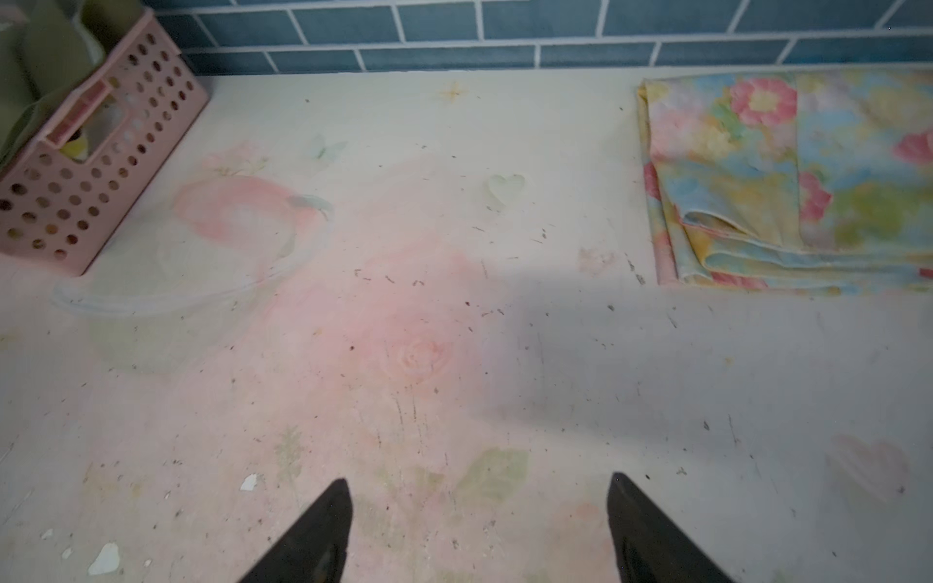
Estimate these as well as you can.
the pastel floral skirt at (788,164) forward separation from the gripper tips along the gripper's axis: 8.1 inches
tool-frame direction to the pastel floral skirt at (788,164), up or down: up
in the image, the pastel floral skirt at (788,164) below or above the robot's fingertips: above
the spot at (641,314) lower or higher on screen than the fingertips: higher
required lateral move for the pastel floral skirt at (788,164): right
